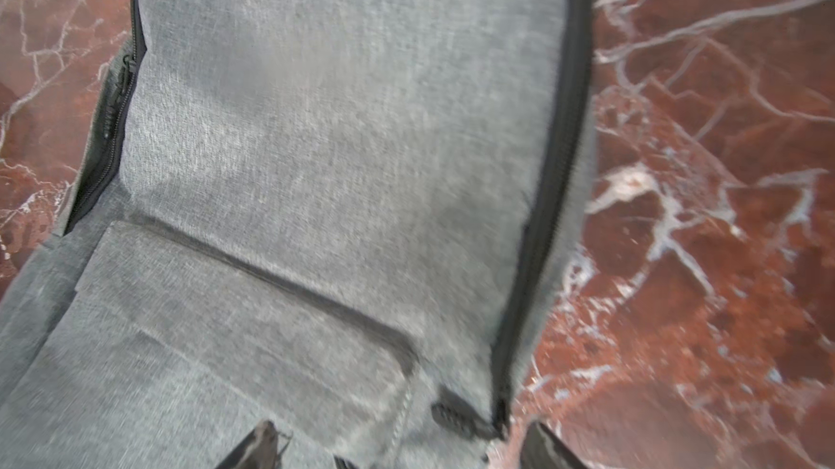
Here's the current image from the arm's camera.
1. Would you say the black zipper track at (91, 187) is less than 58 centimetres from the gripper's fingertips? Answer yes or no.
yes
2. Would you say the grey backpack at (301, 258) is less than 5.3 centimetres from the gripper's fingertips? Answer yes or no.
no
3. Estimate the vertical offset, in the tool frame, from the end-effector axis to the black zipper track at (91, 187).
2.9 centimetres up
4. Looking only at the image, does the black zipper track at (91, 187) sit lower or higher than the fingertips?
higher
